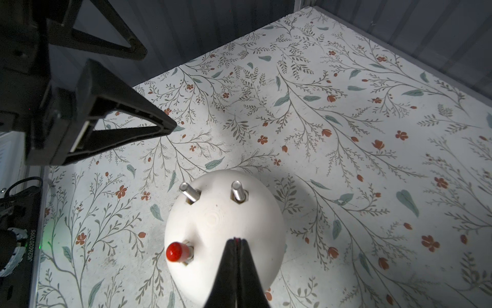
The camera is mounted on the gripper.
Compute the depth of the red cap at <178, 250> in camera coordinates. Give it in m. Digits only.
0.108
